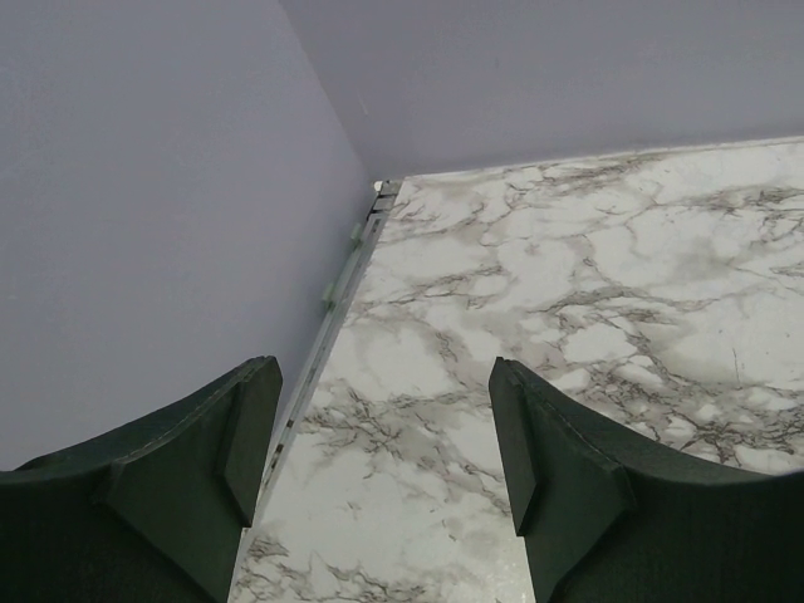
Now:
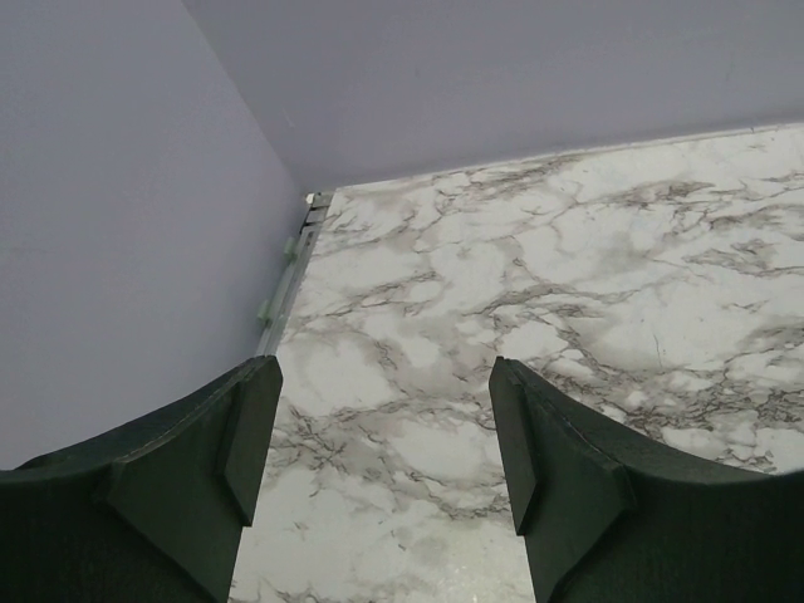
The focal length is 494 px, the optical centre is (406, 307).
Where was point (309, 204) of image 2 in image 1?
[377, 191]
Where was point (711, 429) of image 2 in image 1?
[792, 452]
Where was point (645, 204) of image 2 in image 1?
[731, 209]
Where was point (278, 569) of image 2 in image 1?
[329, 545]
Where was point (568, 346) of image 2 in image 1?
[637, 351]
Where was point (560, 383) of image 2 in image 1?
[626, 389]
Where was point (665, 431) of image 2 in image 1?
[738, 449]
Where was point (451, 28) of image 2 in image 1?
[537, 18]
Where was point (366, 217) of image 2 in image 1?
[434, 208]
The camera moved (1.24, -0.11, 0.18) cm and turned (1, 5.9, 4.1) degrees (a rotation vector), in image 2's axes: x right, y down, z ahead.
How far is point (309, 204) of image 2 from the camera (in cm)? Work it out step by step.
Same point in image 1: (377, 191)
Lens distortion: small
With the camera's turn undone = (377, 191) rotated by (-1, -5.9, -4.1) degrees = (318, 203)
Parallax in x = 318 - 309 = 9 px, too small to triangulate
Estimated depth: about 69.9 cm
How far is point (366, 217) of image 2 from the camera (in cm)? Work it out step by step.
Same point in image 1: (434, 208)
Lens distortion: small
With the camera's turn undone = (434, 208) rotated by (-1, -5.9, -4.1) degrees = (376, 217)
Parallax in x = 376 - 366 = 10 px
Pixels from centre = 376 - 406 = -30 px
Depth = (focal length * move right - pixels from centre * move ahead) / parallax = (494 * 1.24 - (-30) * 0.18) / 10 = (612.56 - (-5.4)) / 10 = 617.96 / 10 = 61.8 cm
